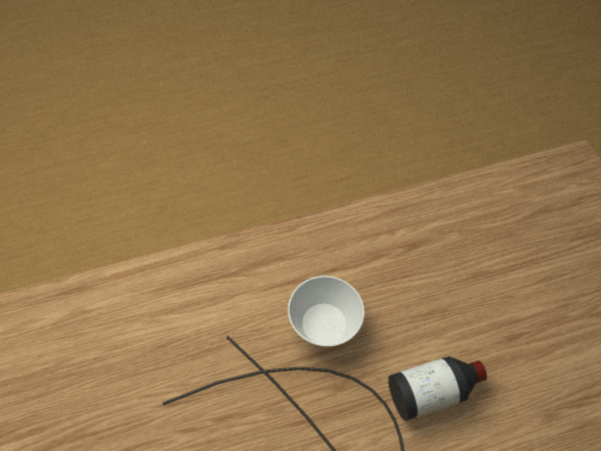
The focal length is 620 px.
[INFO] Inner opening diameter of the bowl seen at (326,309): 4.4 inches
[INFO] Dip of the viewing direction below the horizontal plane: 58°
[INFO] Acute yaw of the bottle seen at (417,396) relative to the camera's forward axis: 70°
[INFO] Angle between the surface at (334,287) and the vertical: 21°
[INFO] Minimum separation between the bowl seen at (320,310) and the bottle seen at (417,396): 2.9 inches
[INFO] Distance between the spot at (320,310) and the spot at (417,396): 8.1 inches
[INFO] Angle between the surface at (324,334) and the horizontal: 0°
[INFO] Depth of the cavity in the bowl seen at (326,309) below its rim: 2.0 inches
